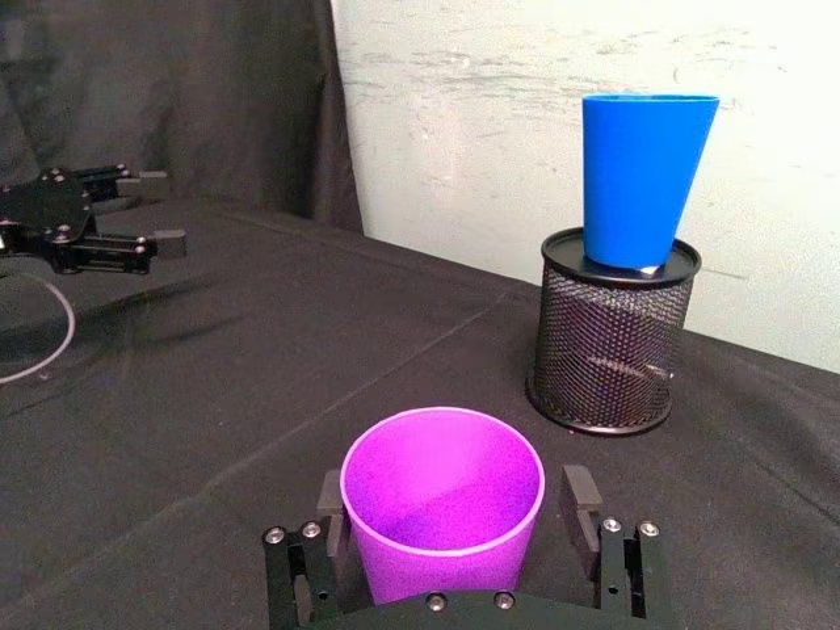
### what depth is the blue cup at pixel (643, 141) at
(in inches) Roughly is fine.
Along the camera's viewing axis, the blue cup at pixel (643, 141) is 9 in out.

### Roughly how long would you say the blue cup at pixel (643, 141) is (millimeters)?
The overall length of the blue cup at pixel (643, 141) works out to 85 mm.

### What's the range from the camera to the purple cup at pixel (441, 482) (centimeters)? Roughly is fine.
In camera coordinates, the purple cup at pixel (441, 482) has a depth of 17 cm.

